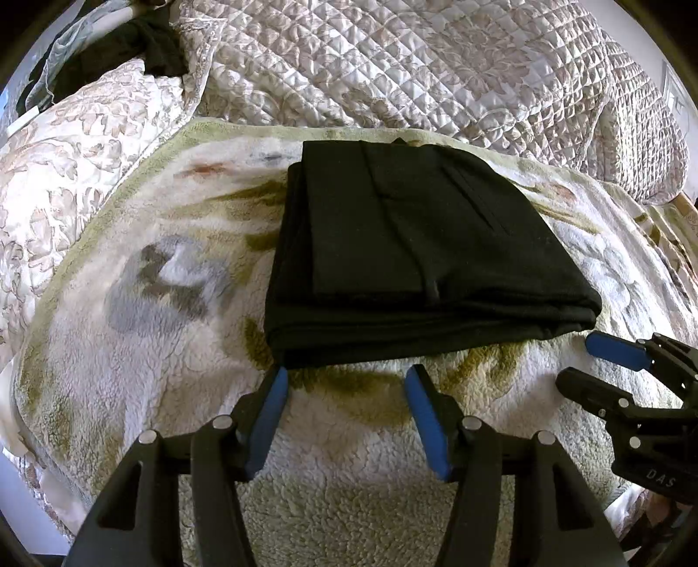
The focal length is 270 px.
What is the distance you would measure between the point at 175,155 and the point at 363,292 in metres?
0.315

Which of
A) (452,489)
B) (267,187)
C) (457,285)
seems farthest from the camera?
(267,187)

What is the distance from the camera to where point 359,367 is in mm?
125

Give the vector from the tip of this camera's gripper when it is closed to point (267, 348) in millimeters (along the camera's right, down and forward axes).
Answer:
(-39, -10, 1)

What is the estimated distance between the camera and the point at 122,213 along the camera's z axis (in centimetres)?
17.9

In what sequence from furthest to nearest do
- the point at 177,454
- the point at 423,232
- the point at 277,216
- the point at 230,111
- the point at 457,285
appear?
the point at 230,111
the point at 277,216
the point at 423,232
the point at 457,285
the point at 177,454

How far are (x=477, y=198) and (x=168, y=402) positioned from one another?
9.08 inches

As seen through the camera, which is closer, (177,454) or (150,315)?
(177,454)

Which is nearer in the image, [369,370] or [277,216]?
[369,370]

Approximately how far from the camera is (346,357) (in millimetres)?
121

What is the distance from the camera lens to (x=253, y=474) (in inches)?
2.45

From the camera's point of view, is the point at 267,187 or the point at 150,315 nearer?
the point at 150,315

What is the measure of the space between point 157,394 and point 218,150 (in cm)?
29.7

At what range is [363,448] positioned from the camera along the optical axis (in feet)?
0.324

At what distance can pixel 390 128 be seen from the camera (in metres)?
0.376

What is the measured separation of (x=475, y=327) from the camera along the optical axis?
0.122 metres

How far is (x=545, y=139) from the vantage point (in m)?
0.361

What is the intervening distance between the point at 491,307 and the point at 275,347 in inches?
4.17

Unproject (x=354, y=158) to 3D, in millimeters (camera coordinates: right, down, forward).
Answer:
(8, -111, 191)

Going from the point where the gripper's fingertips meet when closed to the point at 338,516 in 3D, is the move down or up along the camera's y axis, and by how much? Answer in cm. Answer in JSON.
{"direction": "down", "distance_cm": 5.0}

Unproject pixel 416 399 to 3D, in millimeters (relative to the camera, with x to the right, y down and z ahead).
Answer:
(29, 40, 100)

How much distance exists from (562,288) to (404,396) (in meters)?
0.113

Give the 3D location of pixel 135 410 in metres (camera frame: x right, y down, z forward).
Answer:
(-0.104, 0.055, 0.094)

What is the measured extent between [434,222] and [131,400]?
0.196 m

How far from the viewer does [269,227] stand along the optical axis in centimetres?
19.3

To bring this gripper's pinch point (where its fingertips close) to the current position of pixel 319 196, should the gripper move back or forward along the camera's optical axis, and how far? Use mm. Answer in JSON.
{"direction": "forward", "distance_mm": 35}

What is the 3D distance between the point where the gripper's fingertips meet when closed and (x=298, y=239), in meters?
0.077
